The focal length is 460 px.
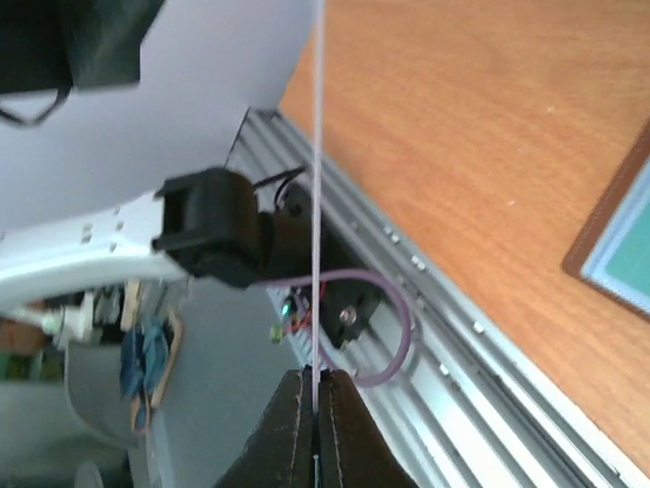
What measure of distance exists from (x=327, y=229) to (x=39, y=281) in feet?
0.82

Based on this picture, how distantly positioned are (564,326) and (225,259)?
229 mm

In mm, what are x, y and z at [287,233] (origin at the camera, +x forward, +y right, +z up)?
(404, -33, 9)

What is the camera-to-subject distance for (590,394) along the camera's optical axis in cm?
23.7

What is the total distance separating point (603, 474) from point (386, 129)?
28.9 centimetres

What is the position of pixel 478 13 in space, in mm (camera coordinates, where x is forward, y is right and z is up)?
(341, 115, 172)

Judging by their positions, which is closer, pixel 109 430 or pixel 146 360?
pixel 146 360

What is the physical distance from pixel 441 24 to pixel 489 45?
0.203ft

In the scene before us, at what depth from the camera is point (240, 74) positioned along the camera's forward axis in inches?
25.13

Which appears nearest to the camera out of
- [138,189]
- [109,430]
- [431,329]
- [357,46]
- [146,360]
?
[431,329]

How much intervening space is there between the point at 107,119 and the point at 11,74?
1.733 feet

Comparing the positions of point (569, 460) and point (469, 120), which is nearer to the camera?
point (569, 460)

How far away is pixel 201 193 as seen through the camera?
0.36m

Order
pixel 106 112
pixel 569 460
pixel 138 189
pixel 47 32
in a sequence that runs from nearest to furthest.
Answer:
pixel 47 32, pixel 569 460, pixel 106 112, pixel 138 189

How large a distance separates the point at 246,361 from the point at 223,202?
25.4 cm

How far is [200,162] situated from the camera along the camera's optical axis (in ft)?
2.28

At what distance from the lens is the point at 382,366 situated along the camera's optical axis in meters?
0.36

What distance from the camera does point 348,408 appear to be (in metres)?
0.07

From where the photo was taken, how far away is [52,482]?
2.71 m

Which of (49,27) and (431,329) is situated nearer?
(49,27)

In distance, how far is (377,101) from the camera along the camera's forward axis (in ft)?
1.39

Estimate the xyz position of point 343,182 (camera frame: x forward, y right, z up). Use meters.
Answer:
(0.448, 0.018, 0.059)

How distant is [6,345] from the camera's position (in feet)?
4.12
